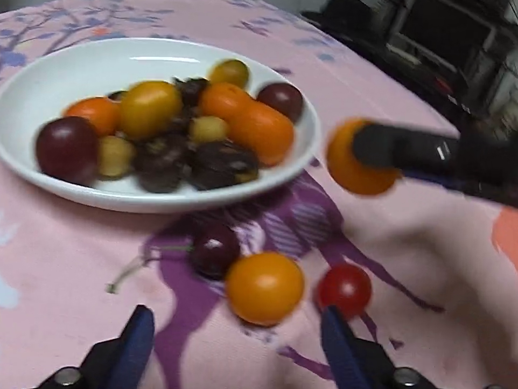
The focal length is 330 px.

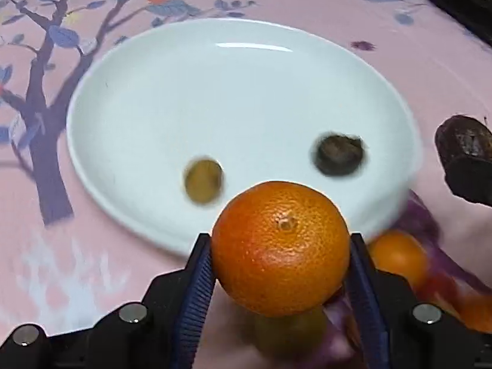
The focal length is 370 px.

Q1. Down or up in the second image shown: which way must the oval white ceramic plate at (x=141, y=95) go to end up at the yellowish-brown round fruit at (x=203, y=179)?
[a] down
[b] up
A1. a

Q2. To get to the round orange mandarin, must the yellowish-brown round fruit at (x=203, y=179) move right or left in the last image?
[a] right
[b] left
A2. a

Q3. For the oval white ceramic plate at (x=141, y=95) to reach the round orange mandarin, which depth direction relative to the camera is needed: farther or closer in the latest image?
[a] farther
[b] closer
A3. b

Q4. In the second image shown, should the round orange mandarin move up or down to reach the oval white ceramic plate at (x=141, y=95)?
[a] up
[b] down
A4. a

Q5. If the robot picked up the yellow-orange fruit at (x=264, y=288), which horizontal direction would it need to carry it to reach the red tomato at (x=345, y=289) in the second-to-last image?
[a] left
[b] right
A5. b

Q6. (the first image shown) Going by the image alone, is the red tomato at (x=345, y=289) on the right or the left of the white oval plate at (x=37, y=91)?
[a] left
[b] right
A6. b

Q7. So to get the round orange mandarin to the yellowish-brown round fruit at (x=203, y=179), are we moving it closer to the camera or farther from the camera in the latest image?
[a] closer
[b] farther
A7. b

